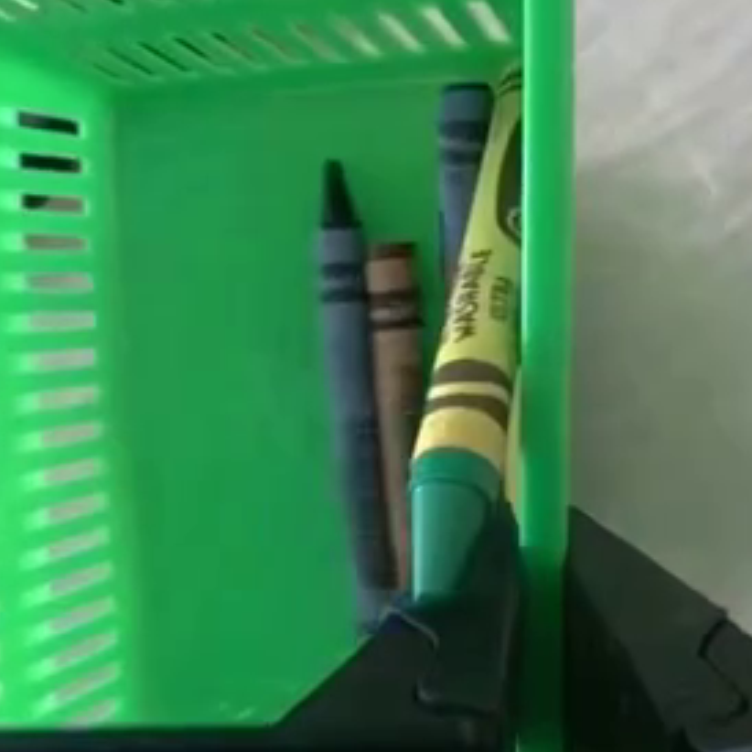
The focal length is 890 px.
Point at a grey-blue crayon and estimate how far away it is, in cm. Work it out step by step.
Location: (465, 105)
Opposite edges: (442, 275), (468, 87)
Size in pixels = sqrt((468 - 442)**2 + (275 - 87)**2) = 190 px
Real size ~ 3.1 cm
Depth = focal length * real size / size in pixels = 890 * 3.1 / 190 = 14.5 cm
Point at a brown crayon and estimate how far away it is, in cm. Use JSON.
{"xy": [399, 363], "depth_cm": 16.0}
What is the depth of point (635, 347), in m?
0.16
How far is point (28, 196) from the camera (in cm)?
16.7
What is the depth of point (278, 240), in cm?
17.2
